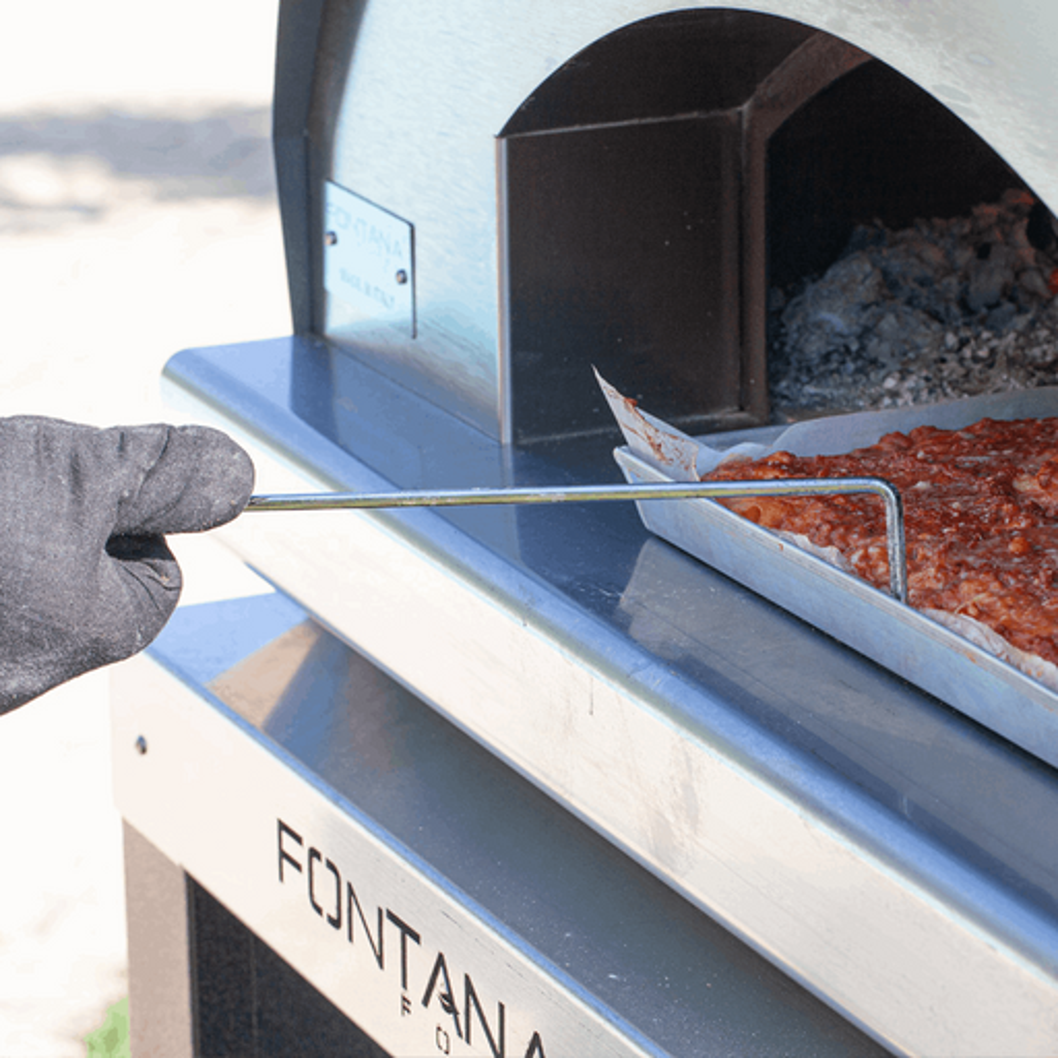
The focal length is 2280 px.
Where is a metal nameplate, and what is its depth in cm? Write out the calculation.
Position in the image: (368, 261)
Edge pixels: (331, 182), (410, 335)
Apparent size = sqrt((410 - 331)^2 + (335 - 182)^2) = 172 px
True size ≈ 10.7 cm
Depth = focal length * true size / apparent size = 2280 * 10.7 / 172 = 141.8 cm
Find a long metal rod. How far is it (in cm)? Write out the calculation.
Position in the image: (612, 490)
Edge pixels: (253, 496), (897, 509)
Apparent size = sqrt((897 - 253)^2 + (509 - 496)^2) = 644 px
True size ≈ 28.9 cm
Depth = focal length * true size / apparent size = 2280 * 28.9 / 644 = 102.3 cm
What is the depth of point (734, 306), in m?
1.361
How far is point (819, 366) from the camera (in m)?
1.390
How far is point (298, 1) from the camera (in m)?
1.382
